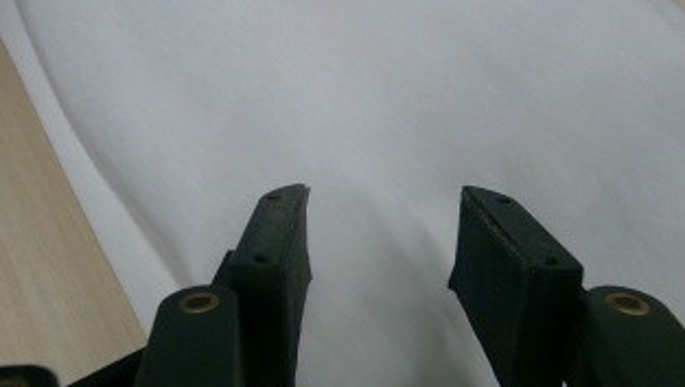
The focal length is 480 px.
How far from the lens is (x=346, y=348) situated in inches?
4.88

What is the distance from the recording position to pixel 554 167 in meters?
0.144

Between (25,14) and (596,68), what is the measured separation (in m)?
0.199

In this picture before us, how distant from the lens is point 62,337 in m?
0.124

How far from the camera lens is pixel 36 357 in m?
0.122

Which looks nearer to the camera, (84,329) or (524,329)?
(524,329)

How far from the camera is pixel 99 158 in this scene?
145 mm

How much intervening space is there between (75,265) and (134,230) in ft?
0.060

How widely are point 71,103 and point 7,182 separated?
31mm

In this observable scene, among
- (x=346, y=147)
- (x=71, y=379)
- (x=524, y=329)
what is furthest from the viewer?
(x=346, y=147)

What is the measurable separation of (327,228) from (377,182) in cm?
2.1

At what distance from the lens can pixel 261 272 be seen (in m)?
0.072

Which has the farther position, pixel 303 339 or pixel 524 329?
pixel 303 339

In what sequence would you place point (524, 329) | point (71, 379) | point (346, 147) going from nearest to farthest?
point (524, 329) → point (71, 379) → point (346, 147)

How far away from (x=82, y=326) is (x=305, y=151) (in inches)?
3.08

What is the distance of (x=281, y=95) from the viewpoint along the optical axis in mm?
154

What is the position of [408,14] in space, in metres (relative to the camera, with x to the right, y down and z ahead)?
(0.023, -0.063, 0.166)

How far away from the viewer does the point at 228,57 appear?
15.9 centimetres

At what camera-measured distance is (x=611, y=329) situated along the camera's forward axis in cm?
6.2

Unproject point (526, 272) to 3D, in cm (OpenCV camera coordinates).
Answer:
(2.7, 1.2, 7.0)

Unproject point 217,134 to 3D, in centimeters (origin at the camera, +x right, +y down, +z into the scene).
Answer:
(-3.9, -1.8, 14.8)

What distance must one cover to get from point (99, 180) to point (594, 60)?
0.164m

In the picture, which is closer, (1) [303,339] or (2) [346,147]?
(1) [303,339]
